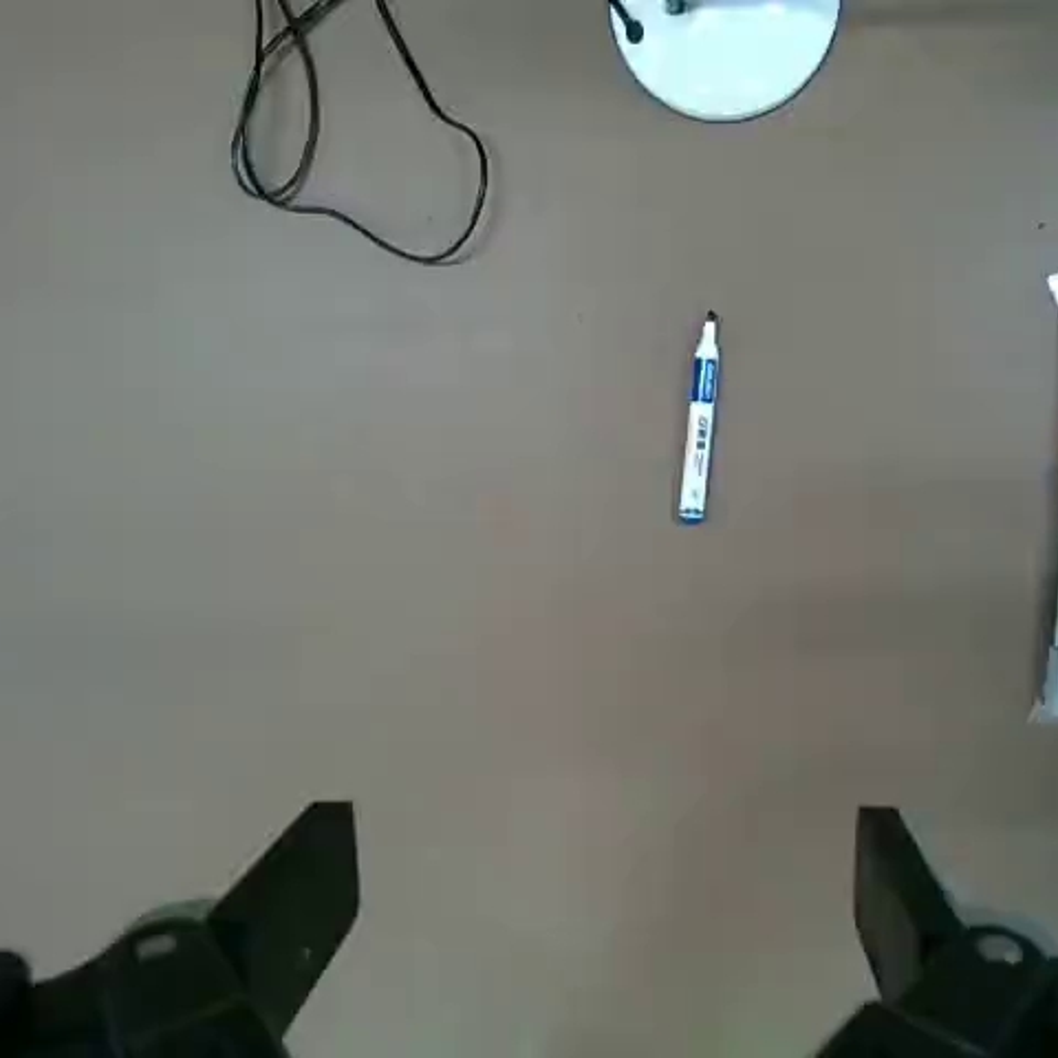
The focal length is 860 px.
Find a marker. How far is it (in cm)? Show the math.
Position in the image: (708, 358)
Edges: (690, 521), (712, 313)
Apparent size = sqrt((712 - 690)^2 + (521 - 313)^2) = 209 px
Real size: about 13.5 cm
Depth = focal length * real size / apparent size = 860 * 13.5 / 209 = 55.6 cm
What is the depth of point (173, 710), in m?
0.60
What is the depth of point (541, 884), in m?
0.62
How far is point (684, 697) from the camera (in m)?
0.59
